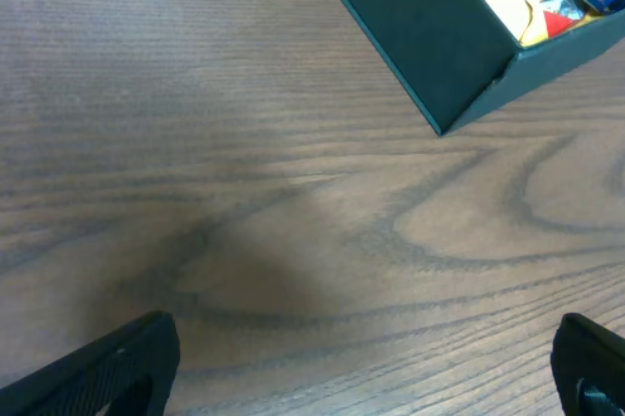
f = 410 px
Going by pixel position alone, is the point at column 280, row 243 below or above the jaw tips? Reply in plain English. The point at column 280, row 243 appears above the jaw tips in the image.
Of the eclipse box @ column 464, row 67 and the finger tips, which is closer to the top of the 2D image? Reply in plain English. The eclipse box @ column 464, row 67 is closer to the top edge than the finger tips.
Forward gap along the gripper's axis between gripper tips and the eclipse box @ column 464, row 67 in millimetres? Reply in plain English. 164 millimeters along the approach axis.
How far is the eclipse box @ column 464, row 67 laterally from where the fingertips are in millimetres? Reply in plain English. About 58 millimeters to the right.
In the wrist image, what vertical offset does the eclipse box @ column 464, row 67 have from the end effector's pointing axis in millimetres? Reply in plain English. Offset is 33 millimeters up.
